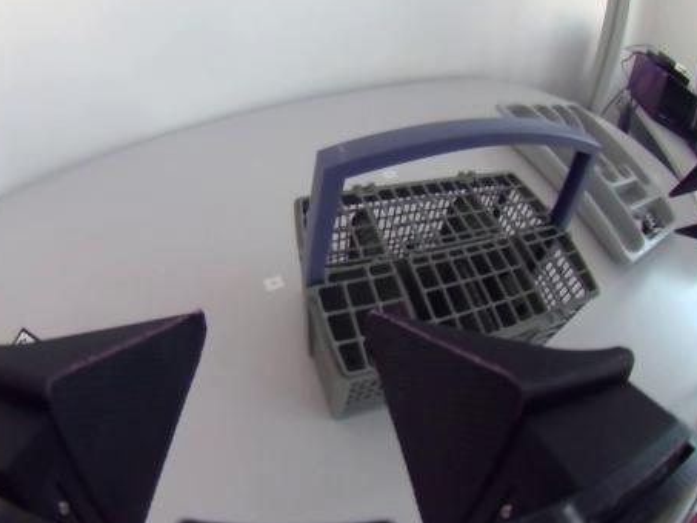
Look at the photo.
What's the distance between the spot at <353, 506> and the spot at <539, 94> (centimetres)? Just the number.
96.8
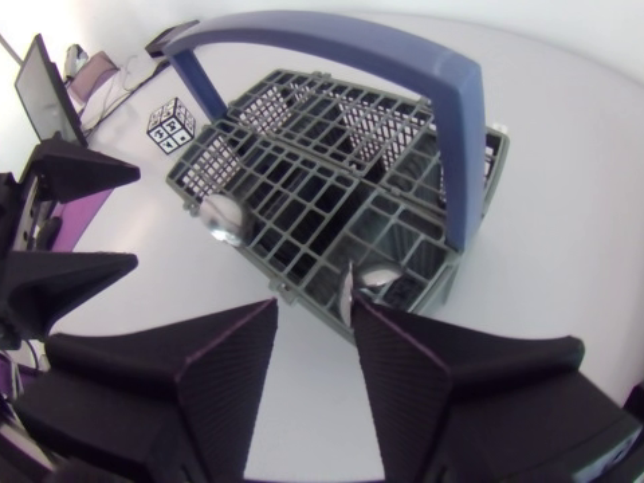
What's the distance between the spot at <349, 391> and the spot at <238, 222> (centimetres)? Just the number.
16.5
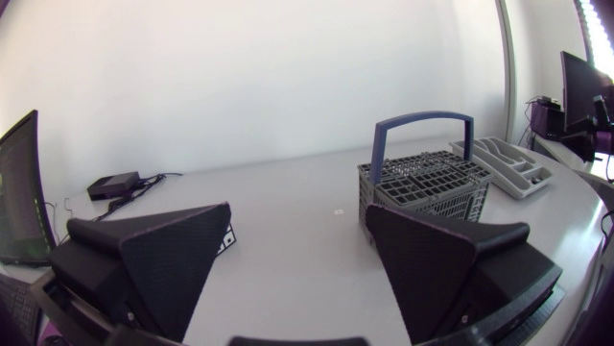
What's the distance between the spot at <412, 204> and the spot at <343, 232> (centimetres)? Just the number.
17.7
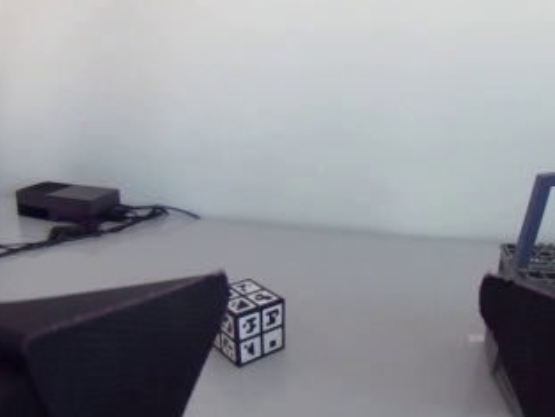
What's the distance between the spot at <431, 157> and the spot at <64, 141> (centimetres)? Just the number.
88.0
